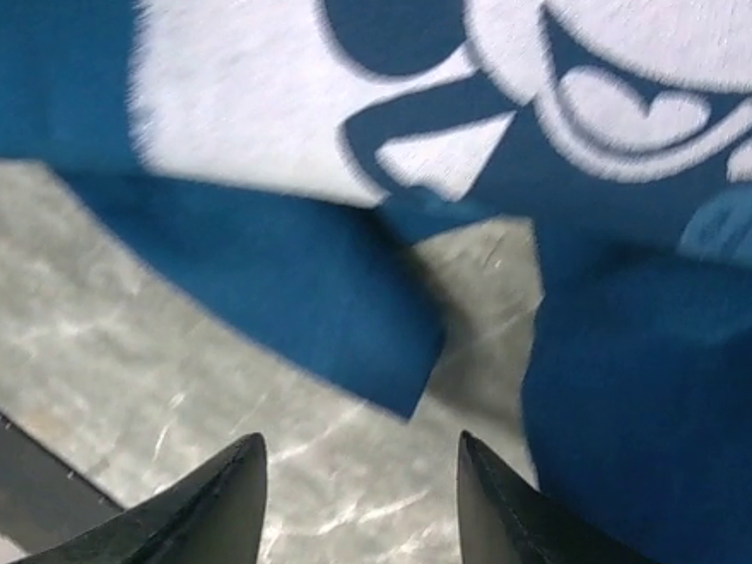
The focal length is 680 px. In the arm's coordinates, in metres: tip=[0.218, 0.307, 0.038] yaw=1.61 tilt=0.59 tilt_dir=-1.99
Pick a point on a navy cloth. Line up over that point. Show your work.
Navy cloth: at (720, 412)
Spot straight below the gripper: (415, 391)
Offset right in the picture ~ 0.066 m
Offset up in the picture ~ 0.037 m, after correcting for the viewing angle (in raw pixels, the point is below the landing spot)
Picture right, in the arm's axes = (cos(yaw), sin(yaw)) = (cos(1.61), sin(1.61)) = (-0.039, 0.999)
Picture up, in the arm's axes = (-sin(yaw), cos(yaw)) = (-0.999, -0.039)
Move = offset right * picture right + offset up * picture up = 0.066 * (-0.039, 0.999) + 0.037 * (-0.999, -0.039) = (-0.040, 0.064) m
New position = tip + move = (0.218, 0.307) + (-0.040, 0.064) = (0.178, 0.371) m
Distance to move = sqrt((-0.040)**2 + 0.064**2) = 0.075 m
Already lined up (within 0.02 m)? 0.075 >= 0.02, so no
